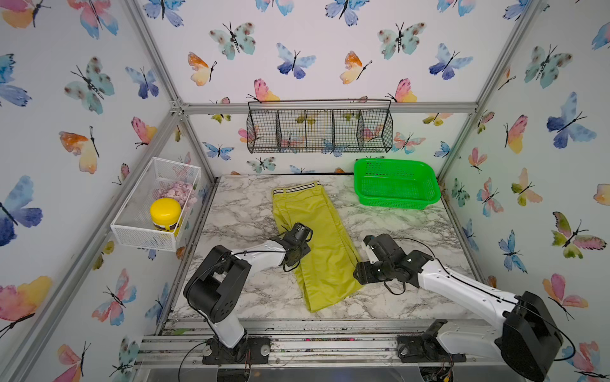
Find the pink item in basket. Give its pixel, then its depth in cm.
(182, 192), 70.1 cm
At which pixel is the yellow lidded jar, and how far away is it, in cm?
(165, 213), 64.3 cm
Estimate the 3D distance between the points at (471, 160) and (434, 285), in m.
0.728
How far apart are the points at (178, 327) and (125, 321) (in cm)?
16.8
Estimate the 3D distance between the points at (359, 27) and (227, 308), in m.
0.888
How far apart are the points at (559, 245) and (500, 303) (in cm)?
38.5
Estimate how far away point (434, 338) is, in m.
0.647
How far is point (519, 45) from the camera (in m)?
0.771
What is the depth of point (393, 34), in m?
0.788
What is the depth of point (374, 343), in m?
0.770
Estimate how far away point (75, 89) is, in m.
0.582
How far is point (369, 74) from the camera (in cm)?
88.7
